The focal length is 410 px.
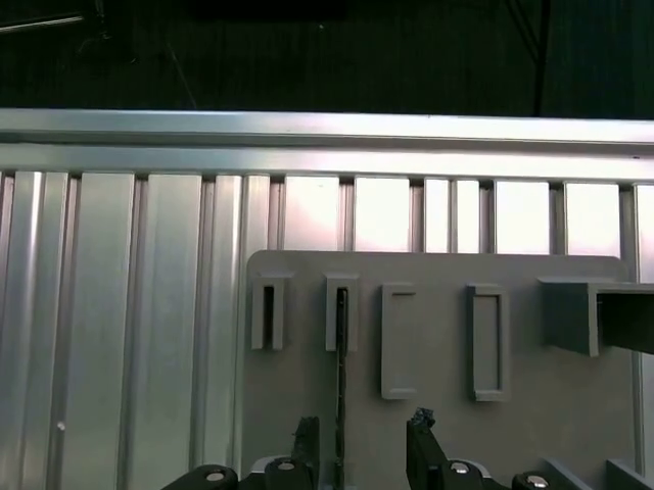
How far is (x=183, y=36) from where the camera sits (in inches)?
40.77

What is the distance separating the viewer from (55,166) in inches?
9.08

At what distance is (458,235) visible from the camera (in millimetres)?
228

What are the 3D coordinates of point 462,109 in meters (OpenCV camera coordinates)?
(0.347, -0.358, 1.023)

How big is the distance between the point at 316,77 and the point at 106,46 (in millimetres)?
547

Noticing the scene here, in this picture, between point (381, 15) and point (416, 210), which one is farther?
point (381, 15)

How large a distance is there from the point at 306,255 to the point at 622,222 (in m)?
0.183

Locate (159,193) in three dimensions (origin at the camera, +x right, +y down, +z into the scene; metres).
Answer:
(-0.095, -0.033, 0.231)

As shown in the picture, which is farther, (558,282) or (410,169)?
(410,169)

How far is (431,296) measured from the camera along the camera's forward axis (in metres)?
0.218

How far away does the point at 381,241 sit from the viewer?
8.98 inches

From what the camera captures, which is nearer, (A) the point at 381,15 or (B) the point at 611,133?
(B) the point at 611,133

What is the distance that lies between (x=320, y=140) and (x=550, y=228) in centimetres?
14.1

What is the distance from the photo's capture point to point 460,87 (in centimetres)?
102.8

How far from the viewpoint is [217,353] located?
8.89 inches

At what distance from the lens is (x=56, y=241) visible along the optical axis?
229mm

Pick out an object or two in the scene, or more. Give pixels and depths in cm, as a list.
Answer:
- holder tray (572, 408): 21.6 cm
- table (122, 306): 22.7 cm

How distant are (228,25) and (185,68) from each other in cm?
16.0
